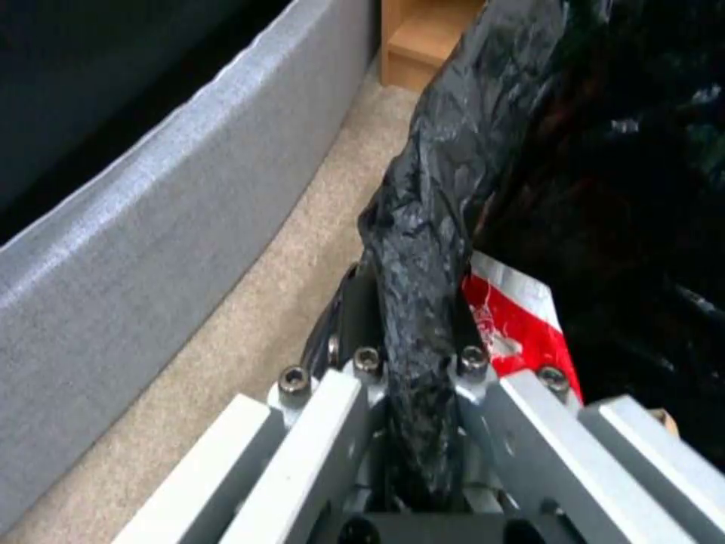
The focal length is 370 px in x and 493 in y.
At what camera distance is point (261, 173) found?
0.467m

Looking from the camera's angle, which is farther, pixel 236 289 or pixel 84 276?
pixel 236 289

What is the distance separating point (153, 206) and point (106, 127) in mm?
65

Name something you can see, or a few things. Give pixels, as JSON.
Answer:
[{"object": "red-white packet", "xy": [513, 318]}]

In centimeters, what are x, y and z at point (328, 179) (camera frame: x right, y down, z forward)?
(-5.4, -11.1, 58.8)

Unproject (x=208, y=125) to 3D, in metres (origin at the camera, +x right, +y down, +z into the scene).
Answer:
(-0.162, -0.116, 0.384)

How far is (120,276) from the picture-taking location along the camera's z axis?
351mm

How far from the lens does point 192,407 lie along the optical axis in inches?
16.57

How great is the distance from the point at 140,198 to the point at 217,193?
87mm

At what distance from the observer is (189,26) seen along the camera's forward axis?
0.376 m

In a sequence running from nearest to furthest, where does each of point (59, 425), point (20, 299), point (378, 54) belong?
1. point (20, 299)
2. point (59, 425)
3. point (378, 54)

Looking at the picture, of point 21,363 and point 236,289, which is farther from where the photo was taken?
point 236,289

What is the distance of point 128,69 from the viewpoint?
0.337 m

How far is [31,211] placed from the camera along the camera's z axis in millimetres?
302

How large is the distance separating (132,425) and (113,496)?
5.6 cm

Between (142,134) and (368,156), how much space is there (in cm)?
34.4

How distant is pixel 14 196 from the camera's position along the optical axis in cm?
29.0

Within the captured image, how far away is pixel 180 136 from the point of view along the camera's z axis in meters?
0.371
